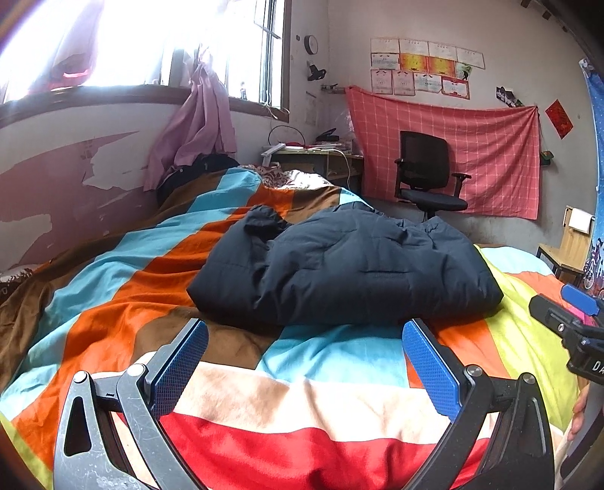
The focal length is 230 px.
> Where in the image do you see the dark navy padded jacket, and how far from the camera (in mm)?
(347,268), 310 mm
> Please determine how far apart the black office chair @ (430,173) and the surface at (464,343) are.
1690 mm.
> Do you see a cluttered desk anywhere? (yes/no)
Yes.
